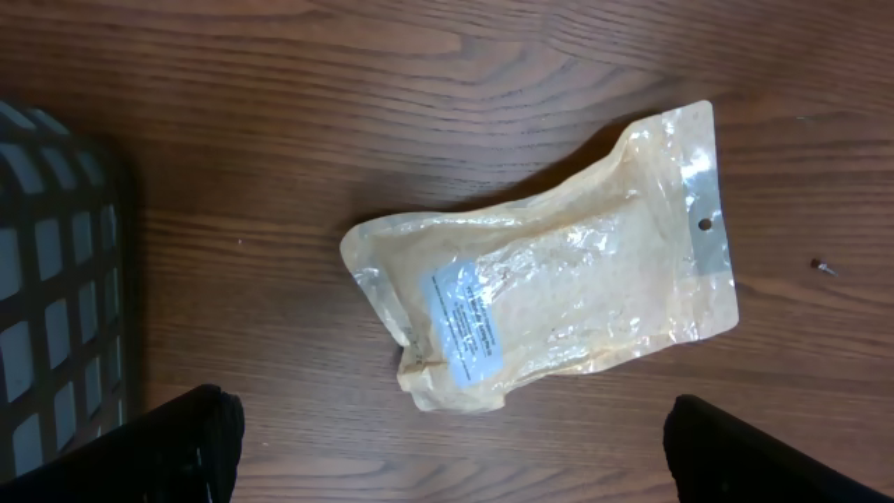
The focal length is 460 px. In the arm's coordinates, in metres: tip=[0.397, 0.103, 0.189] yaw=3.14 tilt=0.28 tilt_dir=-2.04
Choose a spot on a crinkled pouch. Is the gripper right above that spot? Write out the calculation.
Crinkled pouch: pixel (556, 281)
Going straight down, the gripper lands at: (409, 251)
Error right in the picture ≈ 0.086 m
Error up in the picture ≈ -0.019 m
Picture right, in the arm's axes = (cos(yaw), sin(yaw)) = (cos(3.14), sin(3.14)) = (-1.000, 0.002)
Picture up, in the arm's axes = (-sin(yaw), cos(yaw)) = (-0.002, -1.000)
Move = error right × picture right + error up × picture up = 0.086 × (-1.000, 0.002) + (-0.019) × (-0.002, -1.000) = (-0.086, 0.019) m
New position = tip + move = (0.397, 0.103) + (-0.086, 0.019) = (0.311, 0.122) m
Distance to move = √((-0.086)² + 0.019²) = 0.088 m
Lined up (within 0.02 m)? 0.088 ≥ 0.02, so no
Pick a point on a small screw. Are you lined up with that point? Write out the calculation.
Small screw: pixel (817, 264)
Going straight down, the gripper lands at: (409, 251)
Error right in the picture ≈ 0.296 m
Error up in the picture ≈ -0.022 m
Picture right, in the arm's axes = (cos(yaw), sin(yaw)) = (cos(3.14), sin(3.14)) = (-1.000, 0.002)
Picture up, in the arm's axes = (-sin(yaw), cos(yaw)) = (-0.002, -1.000)
Move = error right × picture right + error up × picture up = 0.296 × (-1.000, 0.002) + (-0.022) × (-0.002, -1.000) = (-0.296, 0.023) m
New position = tip + move = (0.397, 0.103) + (-0.296, 0.023) = (0.101, 0.126) m
Distance to move = √((-0.296)² + 0.023²) = 0.297 m
Lined up (within 0.02 m)? 0.297 ≥ 0.02, so no
